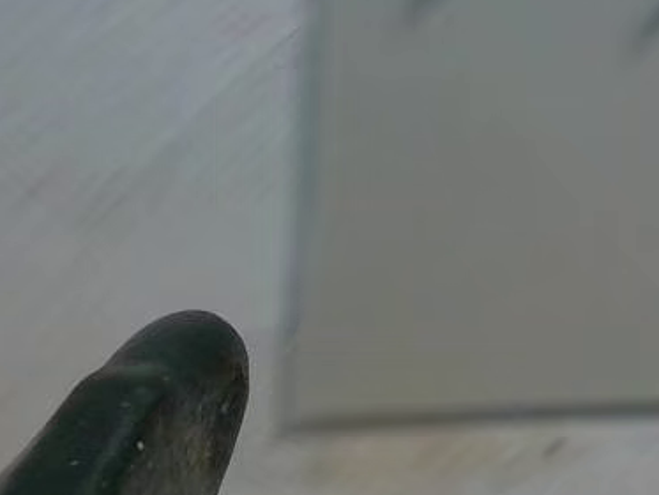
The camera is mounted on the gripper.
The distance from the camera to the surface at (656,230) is 0.21m.
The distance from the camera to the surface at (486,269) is 0.20m.
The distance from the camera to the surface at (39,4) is 0.17m.
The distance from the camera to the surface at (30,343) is 0.19m.
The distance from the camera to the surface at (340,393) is 0.21m.
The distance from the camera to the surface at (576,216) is 0.20m.
